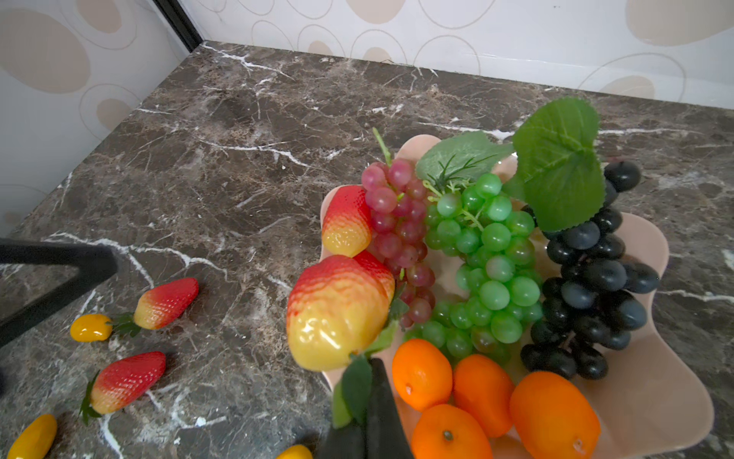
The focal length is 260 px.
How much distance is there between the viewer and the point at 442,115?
0.34 m

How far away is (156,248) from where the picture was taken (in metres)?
0.32

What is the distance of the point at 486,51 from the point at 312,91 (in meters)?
0.26

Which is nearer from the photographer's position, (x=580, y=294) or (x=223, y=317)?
(x=580, y=294)

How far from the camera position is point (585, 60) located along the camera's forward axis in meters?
0.31

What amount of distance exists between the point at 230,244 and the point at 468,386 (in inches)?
10.88

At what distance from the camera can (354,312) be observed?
9.3 cm

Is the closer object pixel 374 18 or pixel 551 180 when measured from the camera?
pixel 551 180

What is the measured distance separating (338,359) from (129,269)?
0.36 metres

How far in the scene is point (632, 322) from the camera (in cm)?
14.5

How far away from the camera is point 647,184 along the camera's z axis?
0.25 m

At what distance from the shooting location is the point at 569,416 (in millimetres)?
134

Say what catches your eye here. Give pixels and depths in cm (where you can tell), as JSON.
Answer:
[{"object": "red-and-yellow strawberry", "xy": [337, 314]}, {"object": "pale pink fruit bowl", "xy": [654, 396], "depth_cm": 14.1}]

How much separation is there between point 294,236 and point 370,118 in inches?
7.33

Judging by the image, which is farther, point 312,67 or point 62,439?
point 312,67

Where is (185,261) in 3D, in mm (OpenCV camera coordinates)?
(-215, 39, 306)

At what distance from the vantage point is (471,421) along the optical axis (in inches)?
5.72

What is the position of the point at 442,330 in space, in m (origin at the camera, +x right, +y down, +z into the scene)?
(0.057, 0.073, 0.193)
